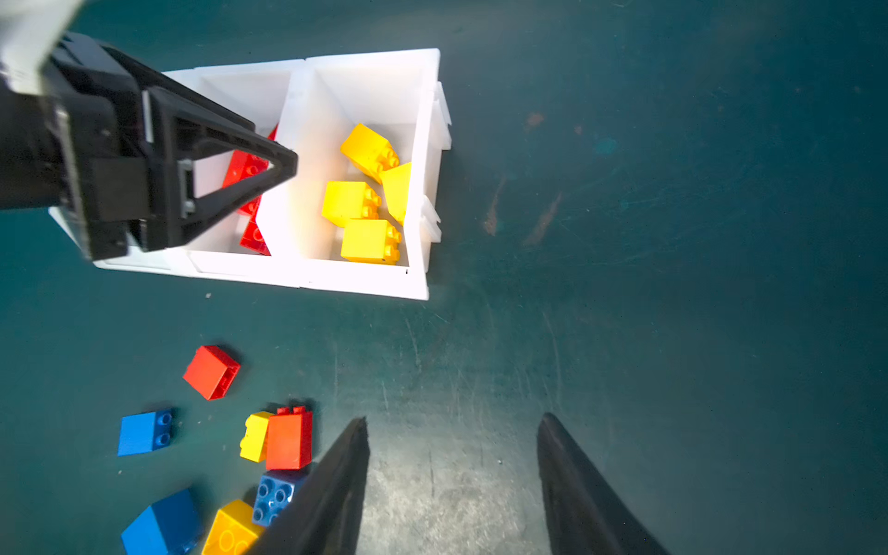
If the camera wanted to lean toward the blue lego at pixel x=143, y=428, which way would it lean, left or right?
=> Left
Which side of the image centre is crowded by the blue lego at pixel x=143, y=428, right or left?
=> Left
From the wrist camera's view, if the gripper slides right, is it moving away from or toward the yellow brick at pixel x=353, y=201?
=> Away from
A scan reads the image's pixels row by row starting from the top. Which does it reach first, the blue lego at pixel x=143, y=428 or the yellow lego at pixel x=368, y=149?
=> The yellow lego
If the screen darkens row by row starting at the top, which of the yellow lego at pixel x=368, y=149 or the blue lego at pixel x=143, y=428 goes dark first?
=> The yellow lego
